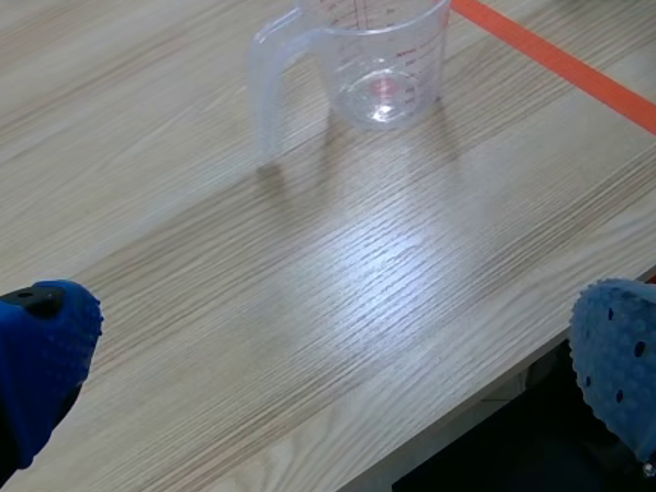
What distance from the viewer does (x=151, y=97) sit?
458 mm

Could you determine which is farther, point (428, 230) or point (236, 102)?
point (236, 102)

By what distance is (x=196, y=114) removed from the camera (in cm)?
43.8

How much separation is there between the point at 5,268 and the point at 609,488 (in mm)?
468

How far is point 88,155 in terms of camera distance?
0.43m

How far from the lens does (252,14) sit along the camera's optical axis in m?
0.50

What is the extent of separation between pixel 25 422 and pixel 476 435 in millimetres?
466

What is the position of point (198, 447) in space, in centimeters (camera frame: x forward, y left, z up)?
(29.0, 6.5, -10.1)

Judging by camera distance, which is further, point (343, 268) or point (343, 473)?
point (343, 268)

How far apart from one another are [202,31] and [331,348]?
1.037 ft

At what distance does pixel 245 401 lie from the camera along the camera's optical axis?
30.2 cm

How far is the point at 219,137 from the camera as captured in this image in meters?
0.42

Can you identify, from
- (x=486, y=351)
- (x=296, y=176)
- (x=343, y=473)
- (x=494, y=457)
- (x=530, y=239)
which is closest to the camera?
(x=343, y=473)

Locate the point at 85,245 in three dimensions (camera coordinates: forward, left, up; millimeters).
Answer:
(378, 157, 1)

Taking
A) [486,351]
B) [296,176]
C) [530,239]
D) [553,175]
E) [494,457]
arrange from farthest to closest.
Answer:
[494,457], [296,176], [553,175], [530,239], [486,351]

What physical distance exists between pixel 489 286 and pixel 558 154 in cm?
10.4

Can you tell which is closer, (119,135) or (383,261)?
(383,261)

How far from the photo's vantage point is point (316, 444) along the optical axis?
11.21 inches

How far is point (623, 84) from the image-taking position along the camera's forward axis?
39.7cm

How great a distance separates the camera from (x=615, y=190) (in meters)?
0.35

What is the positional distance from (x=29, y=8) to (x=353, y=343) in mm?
479

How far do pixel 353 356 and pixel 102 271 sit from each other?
6.63 inches

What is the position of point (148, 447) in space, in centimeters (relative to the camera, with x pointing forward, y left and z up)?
(29.3, 9.2, -10.3)
